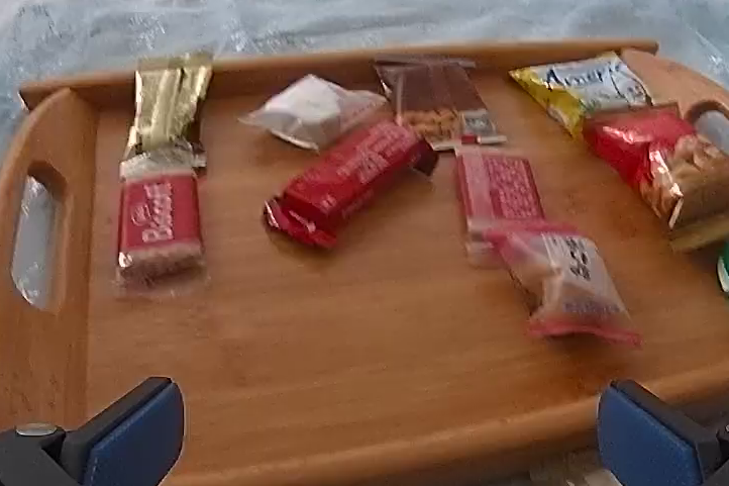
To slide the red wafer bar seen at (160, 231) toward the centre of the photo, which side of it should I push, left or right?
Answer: Left.
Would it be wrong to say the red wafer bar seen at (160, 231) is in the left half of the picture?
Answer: No.
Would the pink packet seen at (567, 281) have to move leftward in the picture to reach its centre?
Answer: Yes.
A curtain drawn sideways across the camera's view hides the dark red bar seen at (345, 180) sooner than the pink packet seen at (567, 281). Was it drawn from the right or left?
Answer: Left.
